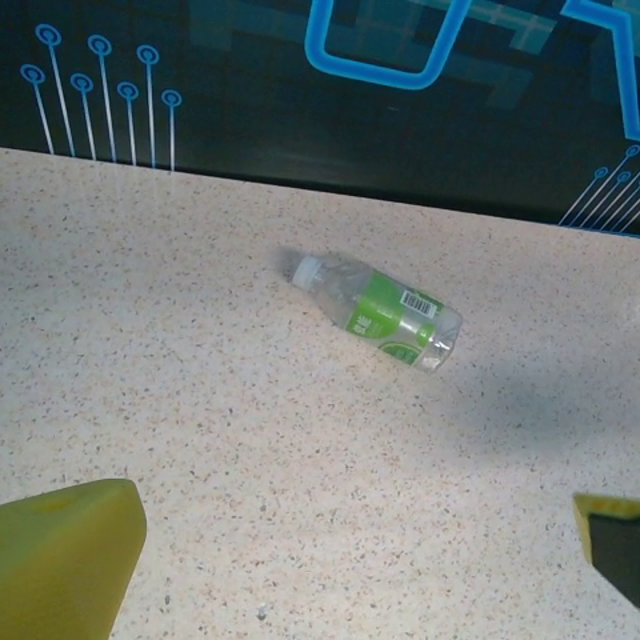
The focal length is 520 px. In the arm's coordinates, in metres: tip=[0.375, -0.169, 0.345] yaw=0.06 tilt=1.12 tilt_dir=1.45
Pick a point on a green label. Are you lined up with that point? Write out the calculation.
Green label: at (394, 316)
Spot straight below the gripper: (229, 633)
Error right in the image ≈ 0.093 m
Error up in the image ≈ 0.244 m
Image right, in the arm's axes = (cos(yaw), sin(yaw)) = (cos(0.06), sin(0.06)) = (0.998, 0.060)
Image up, in the arm's axes = (-sin(yaw), cos(yaw)) = (-0.060, 0.998)
Move = error right × image right + error up × image up = 0.093 × (0.998, 0.060) + 0.244 × (-0.060, 0.998) = (0.078, 0.249) m
New position = tip + move = (0.375, -0.169) + (0.078, 0.249) = (0.453, 0.080) m
Distance to move = √(0.078² + 0.249²) = 0.261 m
Lined up (within 0.02 m)? 0.261 ≥ 0.02, so no
